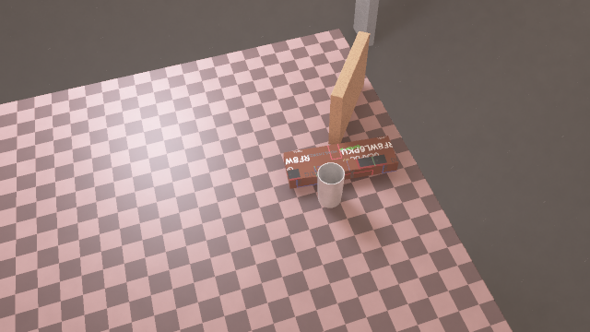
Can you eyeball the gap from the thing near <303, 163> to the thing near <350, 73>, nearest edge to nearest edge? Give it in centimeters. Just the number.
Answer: 1.4
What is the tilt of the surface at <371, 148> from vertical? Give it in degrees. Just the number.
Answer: 90
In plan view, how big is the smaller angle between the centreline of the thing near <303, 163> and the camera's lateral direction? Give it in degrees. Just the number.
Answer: 11
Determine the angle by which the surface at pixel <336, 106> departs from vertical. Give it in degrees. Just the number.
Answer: 0
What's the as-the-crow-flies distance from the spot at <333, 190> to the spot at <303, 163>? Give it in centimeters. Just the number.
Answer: 11.1
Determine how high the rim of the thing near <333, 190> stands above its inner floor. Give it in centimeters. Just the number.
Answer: 8.0
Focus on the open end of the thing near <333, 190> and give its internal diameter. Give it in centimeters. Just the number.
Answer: 4.8
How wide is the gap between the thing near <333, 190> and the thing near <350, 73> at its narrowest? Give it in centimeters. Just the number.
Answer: 10.8
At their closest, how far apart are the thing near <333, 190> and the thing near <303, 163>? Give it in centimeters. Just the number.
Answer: 1.3
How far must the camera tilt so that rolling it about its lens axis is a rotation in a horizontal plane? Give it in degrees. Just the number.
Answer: 37
